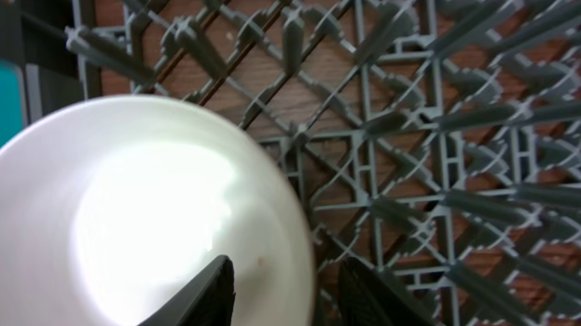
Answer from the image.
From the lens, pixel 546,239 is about 21 centimeters away.
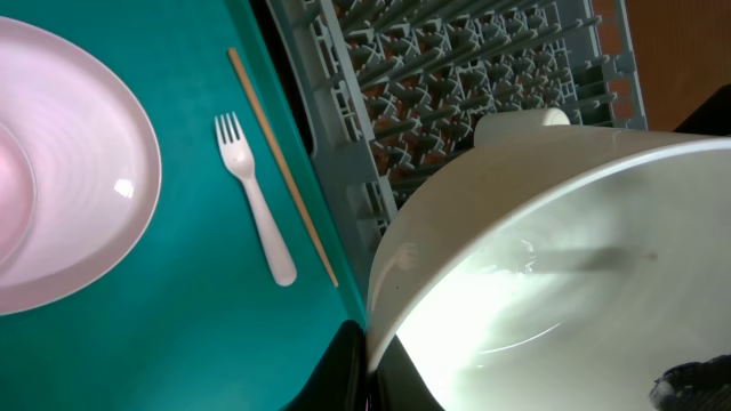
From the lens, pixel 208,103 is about 31 centimeters away.
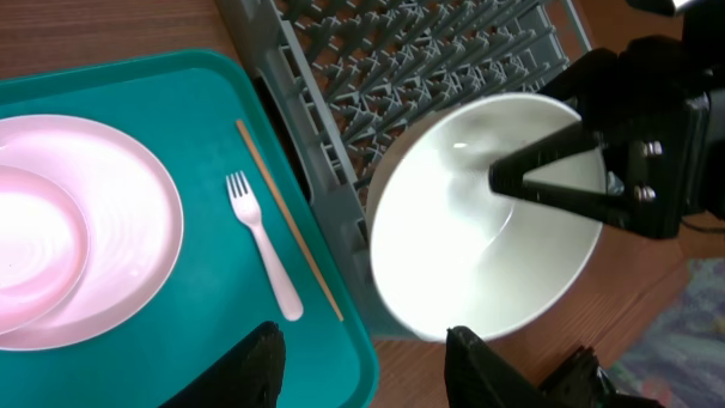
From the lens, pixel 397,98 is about 51 centimeters away.
